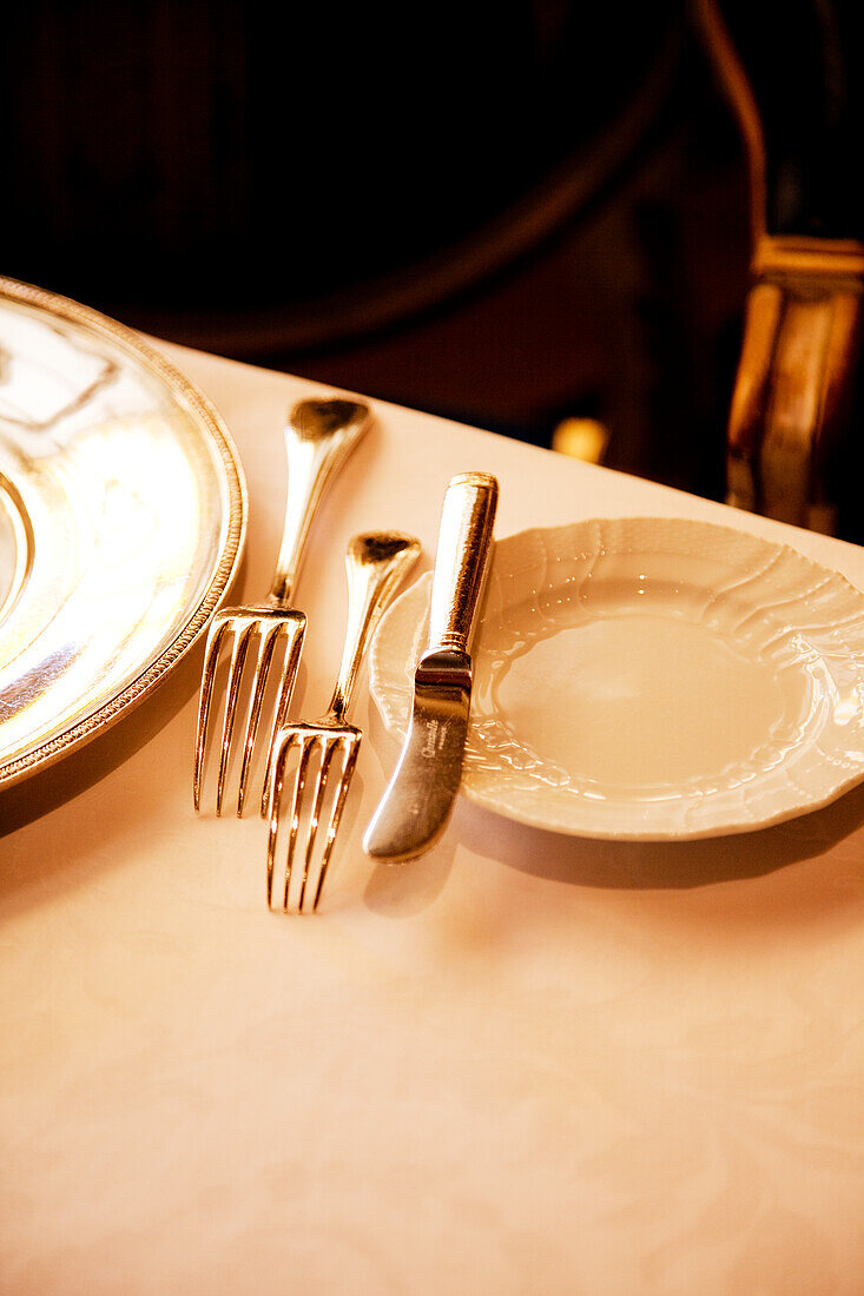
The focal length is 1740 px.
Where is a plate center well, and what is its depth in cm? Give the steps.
Position in the image: (644, 700)
Edge pixels: (482, 689), (808, 705)
Apparent span = sqrt((808 - 482)^2 + (705 - 689)^2) = 326 px
Physical span ≈ 10.1 cm
Distance = focal length * physical span / apparent span = 1740 * 10.1 / 326 = 53.9 cm
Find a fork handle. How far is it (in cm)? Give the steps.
Position in the image: (311, 475)
Edge pixels: (275, 604), (335, 399)
Apparent span = sqrt((335 - 275)^2 + (604 - 399)^2) = 214 px
Physical span ≈ 8.2 cm
Distance = focal length * physical span / apparent span = 1740 * 8.2 / 214 = 66.7 cm
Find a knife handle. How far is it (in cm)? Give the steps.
Position in the image: (461, 559)
Edge pixels: (446, 649), (476, 474)
Apparent span = sqrt((476 - 446)^2 + (649 - 474)^2) = 178 px
Physical span ≈ 5.8 cm
Distance = focal length * physical span / apparent span = 1740 * 5.8 / 178 = 56.7 cm
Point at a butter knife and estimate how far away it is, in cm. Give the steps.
Position in the image: (441, 679)
Edge pixels: (398, 863), (480, 474)
Apparent span = sqrt((480 - 398)^2 + (863 - 474)^2) = 398 px
Physical span ≈ 11.8 cm
Distance = focal length * physical span / apparent span = 1740 * 11.8 / 398 = 51.6 cm
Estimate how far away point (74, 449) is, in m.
0.656
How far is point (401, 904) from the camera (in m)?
0.505
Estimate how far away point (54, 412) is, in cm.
67.4
